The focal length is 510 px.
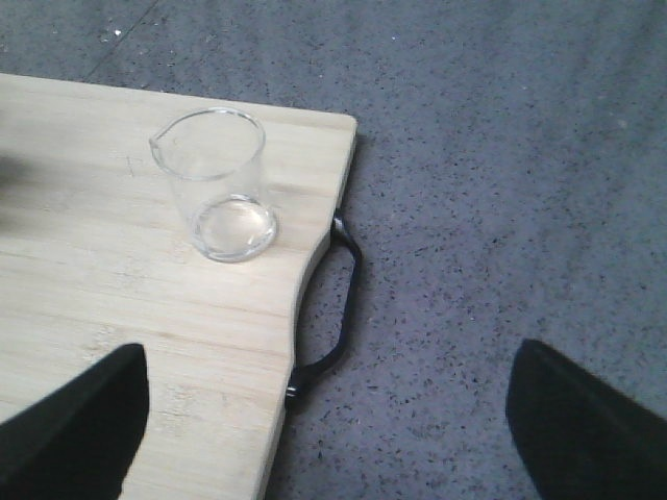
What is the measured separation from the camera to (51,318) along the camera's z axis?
23.4 centimetres

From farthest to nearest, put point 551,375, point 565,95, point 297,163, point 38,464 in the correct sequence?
point 565,95
point 297,163
point 551,375
point 38,464

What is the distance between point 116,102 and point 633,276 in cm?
32.9

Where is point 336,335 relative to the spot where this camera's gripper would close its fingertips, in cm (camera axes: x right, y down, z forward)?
(-0.1, 1.5, 12.8)

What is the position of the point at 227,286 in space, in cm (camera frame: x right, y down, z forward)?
(-5.3, 2.3, 24.4)

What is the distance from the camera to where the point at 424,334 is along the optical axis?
0.810ft

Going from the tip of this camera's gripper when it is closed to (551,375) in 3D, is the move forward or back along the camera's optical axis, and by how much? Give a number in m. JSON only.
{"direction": "back", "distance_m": 0.023}

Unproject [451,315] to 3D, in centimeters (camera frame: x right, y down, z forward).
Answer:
(5.7, 3.8, 25.4)

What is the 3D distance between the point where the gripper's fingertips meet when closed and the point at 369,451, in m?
0.110

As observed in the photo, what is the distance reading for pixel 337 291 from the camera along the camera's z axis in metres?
0.263

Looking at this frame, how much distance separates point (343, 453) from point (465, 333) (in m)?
0.081

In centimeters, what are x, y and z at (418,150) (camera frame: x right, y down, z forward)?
(5.3, -5.8, 33.6)

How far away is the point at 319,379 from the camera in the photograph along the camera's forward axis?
9.15 inches

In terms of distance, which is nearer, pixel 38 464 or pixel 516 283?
pixel 38 464

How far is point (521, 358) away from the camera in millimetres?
105

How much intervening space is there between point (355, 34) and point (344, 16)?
0.033 meters

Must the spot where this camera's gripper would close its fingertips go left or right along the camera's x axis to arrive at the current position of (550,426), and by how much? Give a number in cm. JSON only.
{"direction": "right", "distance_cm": 3.5}

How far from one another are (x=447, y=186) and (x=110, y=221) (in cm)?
19.3

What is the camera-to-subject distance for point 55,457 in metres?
0.071

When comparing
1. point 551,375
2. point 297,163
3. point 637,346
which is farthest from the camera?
point 297,163

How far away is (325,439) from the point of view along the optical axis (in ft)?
0.706

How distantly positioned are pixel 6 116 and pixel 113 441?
325mm

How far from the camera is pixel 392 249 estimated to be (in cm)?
28.2

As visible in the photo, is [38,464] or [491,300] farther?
[491,300]

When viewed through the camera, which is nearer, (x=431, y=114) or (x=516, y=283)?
(x=516, y=283)

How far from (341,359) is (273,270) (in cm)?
5.4

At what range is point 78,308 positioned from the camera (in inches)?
9.31
